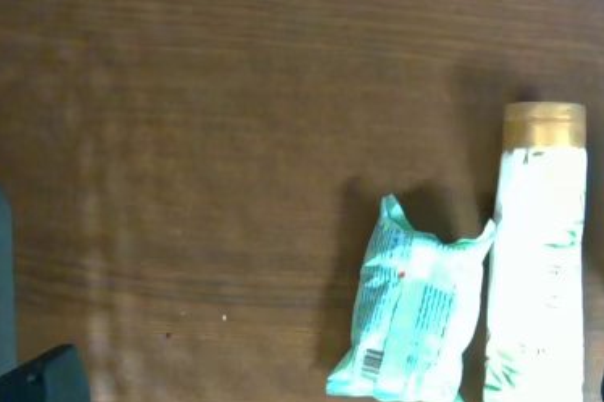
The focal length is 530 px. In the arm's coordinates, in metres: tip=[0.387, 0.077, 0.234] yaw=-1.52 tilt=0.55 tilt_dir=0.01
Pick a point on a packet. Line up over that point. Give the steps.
Packet: at (417, 304)
Going straight down, the gripper lands at: (336, 274)
Error right in the image ~ 0.047 m
Error up in the image ~ -0.015 m
Image right, in the arm's axes = (cos(yaw), sin(yaw)) = (cos(-1.52), sin(-1.52)) = (0.051, -0.999)
Image up, in the arm's axes = (-sin(yaw), cos(yaw)) = (0.999, 0.051)
Move = error right * image right + error up * image up = 0.047 * (0.051, -0.999) + (-0.015) * (0.999, 0.051) = (-0.013, -0.048) m
Goal = tip + move = (0.387, 0.077) + (-0.013, -0.048) = (0.374, 0.029) m
Length of the move = sqrt((-0.013)**2 + (-0.048)**2) = 0.050 m
Lined up before moving (within 0.02 m)? 0.050 >= 0.02, so no
